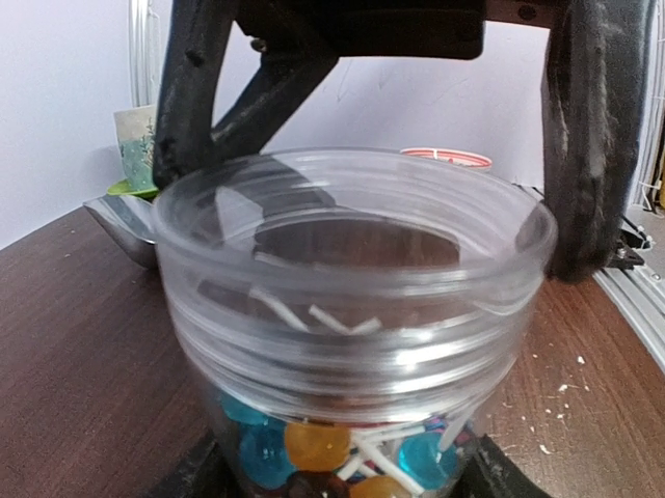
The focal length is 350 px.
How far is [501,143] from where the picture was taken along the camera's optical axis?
544mm

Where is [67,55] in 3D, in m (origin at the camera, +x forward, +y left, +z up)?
(0.389, 0.457, 0.340)

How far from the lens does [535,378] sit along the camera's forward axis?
170mm

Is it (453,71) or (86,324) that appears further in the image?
(453,71)

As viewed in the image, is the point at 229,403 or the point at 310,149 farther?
the point at 310,149

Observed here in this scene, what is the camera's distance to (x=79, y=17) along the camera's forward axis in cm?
38.4

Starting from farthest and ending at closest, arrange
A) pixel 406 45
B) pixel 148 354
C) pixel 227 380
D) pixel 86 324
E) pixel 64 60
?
pixel 64 60 > pixel 86 324 > pixel 148 354 > pixel 406 45 > pixel 227 380

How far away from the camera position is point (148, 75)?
0.571 metres

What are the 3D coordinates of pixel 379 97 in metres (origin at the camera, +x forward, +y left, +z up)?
(0.546, -0.065, 0.275)

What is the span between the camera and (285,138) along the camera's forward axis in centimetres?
60.5

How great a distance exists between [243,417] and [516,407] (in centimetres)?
14.7

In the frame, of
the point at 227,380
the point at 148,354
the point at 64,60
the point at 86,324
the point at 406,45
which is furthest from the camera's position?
the point at 64,60

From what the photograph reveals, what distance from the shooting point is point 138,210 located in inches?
11.38

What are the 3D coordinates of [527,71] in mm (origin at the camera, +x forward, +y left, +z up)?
(478, -316, 320)

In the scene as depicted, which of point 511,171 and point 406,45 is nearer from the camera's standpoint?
point 406,45

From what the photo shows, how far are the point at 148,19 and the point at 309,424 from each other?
0.785 m

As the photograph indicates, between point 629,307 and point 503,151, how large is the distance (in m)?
0.401

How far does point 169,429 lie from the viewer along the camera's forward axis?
0.140 meters

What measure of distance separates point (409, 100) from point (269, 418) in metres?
0.578

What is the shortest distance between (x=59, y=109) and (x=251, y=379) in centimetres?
62.0

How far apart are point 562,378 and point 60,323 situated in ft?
1.130

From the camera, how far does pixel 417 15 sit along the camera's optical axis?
0.085 m

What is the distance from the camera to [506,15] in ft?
0.266
